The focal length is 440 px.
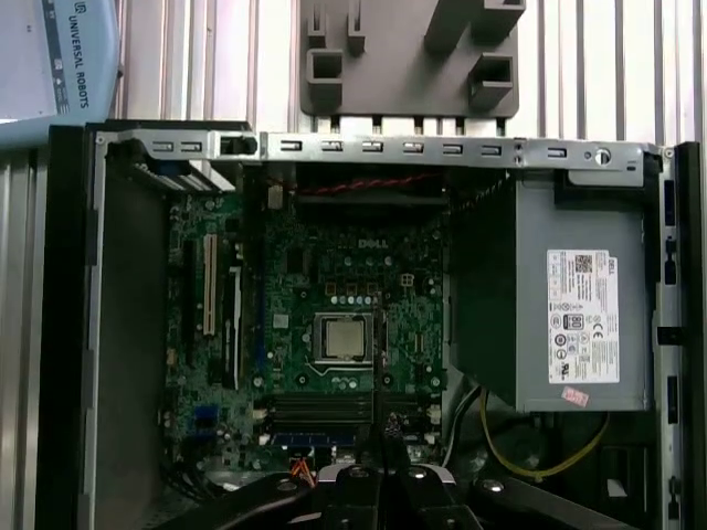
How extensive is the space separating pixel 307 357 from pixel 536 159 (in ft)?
0.80

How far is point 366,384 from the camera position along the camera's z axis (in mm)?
390

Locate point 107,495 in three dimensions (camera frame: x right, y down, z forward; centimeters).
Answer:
(-15.9, 14.6, 28.2)

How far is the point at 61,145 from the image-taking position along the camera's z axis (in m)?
0.23

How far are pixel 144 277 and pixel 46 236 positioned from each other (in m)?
0.11

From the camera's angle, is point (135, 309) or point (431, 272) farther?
point (431, 272)

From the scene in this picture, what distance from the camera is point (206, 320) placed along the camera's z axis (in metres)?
0.37

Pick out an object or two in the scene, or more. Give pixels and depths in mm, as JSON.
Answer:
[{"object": "grey power supply", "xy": [574, 320], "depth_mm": 254}, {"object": "processor", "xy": [341, 338], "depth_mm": 385}, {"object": "ram", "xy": [382, 364], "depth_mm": 386}]

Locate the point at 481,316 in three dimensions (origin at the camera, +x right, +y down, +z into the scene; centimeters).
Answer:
(9.4, 3.3, 31.8)

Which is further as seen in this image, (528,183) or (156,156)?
(528,183)

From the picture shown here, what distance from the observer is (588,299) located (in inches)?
10.04

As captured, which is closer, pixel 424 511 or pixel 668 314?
pixel 424 511

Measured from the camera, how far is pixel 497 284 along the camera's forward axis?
0.28 m

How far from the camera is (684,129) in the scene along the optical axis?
1.387ft

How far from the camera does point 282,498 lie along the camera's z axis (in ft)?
0.34

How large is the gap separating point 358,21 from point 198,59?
153mm

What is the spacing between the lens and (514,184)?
259 millimetres

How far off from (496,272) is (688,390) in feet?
0.41
